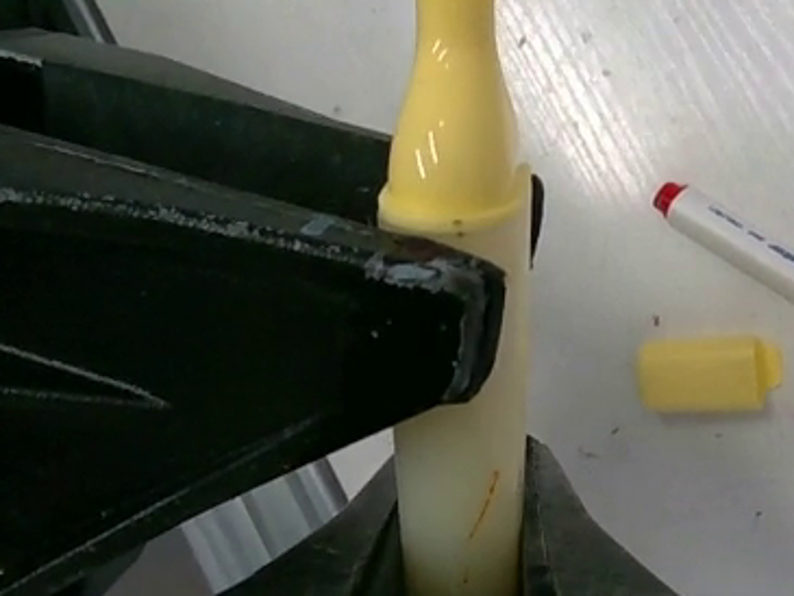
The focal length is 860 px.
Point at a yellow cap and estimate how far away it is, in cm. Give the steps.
Location: (727, 373)
Edge pixels: (638, 374), (782, 374)
Size in pixels = 782 - 638 = 144 px
Physical size ≈ 4.6 cm
Depth = focal length · physical size / size in pixels = 860 · 4.6 / 144 = 27.5 cm
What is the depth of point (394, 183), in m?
0.082
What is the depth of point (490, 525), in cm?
9.9
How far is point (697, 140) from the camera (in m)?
0.278
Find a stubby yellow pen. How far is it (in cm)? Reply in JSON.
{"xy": [455, 192], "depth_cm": 8.0}
